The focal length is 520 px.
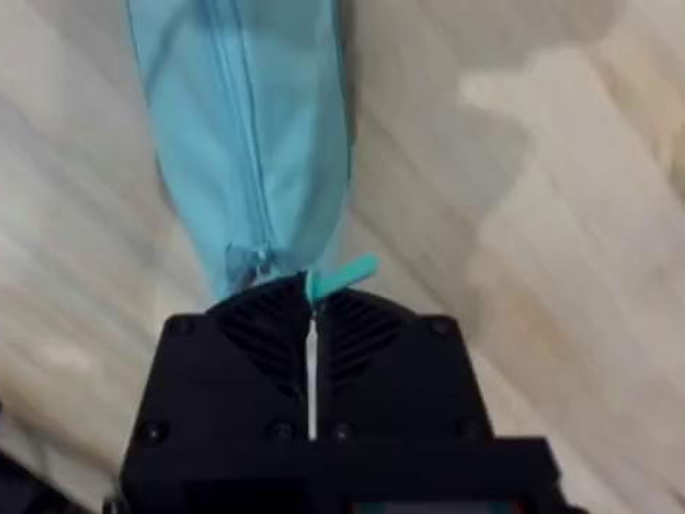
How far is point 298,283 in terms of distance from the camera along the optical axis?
7.40 inches

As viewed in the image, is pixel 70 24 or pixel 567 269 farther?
pixel 567 269

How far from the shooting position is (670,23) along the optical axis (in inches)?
9.89

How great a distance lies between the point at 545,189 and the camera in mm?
286

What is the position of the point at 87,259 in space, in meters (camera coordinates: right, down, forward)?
(-0.150, 0.001, 0.297)

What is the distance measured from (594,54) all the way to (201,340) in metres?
0.226

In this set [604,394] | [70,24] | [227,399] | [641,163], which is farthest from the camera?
[604,394]

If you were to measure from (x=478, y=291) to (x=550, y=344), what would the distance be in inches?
2.40

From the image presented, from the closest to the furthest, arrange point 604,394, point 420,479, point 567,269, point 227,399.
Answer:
point 420,479
point 227,399
point 567,269
point 604,394

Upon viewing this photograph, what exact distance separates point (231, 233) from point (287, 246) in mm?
24

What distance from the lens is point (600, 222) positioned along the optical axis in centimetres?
29.6

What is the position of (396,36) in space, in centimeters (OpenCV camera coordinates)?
(2.5, -10.5, 24.9)

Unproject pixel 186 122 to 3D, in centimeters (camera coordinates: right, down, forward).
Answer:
(-6.2, -5.4, 20.3)

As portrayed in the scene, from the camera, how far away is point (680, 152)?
27.8 centimetres

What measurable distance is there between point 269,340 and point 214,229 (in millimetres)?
68

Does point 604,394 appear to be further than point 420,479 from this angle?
Yes

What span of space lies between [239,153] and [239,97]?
22 millimetres

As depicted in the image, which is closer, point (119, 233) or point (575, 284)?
point (119, 233)

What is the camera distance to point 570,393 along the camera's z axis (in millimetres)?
350

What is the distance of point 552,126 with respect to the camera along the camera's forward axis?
0.271 metres

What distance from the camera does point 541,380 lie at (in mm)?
345

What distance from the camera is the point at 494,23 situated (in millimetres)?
249

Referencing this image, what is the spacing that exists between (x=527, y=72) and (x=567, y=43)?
0.069 feet
